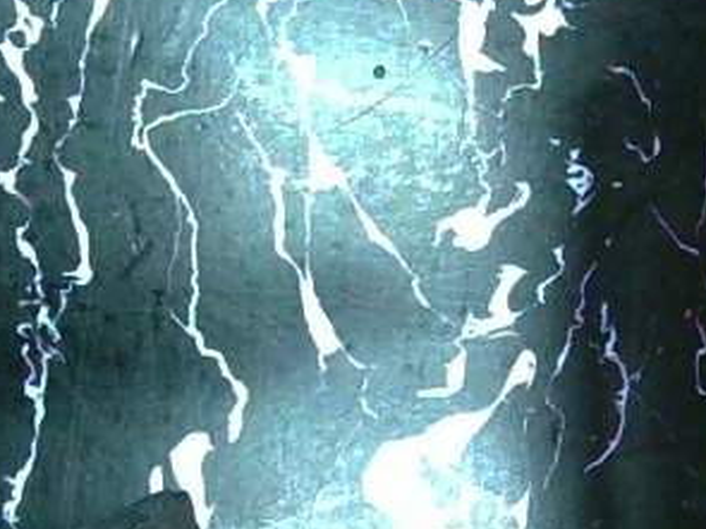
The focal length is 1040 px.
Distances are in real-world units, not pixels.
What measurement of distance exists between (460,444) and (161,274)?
74 mm

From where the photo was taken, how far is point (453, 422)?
0.757ft

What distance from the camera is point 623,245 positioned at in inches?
9.14

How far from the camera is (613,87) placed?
0.228 m

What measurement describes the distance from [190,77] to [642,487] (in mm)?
137

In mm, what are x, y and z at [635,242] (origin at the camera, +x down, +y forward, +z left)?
(-5, 233, -65)

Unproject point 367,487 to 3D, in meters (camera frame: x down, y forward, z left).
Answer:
(0.050, 0.229, -0.003)

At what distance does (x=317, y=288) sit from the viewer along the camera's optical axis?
0.223m

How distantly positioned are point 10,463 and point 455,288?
0.098 meters

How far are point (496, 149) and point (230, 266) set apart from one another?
6.1 cm

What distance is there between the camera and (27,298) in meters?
0.214

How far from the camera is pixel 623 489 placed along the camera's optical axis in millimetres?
239

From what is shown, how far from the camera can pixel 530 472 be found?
23.5 cm

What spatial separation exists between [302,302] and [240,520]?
1.94 inches

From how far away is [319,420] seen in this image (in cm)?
22.6

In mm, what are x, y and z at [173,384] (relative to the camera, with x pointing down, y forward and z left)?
(25, 220, 36)

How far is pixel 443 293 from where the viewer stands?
22.7 centimetres

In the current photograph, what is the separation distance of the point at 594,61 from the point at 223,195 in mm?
84
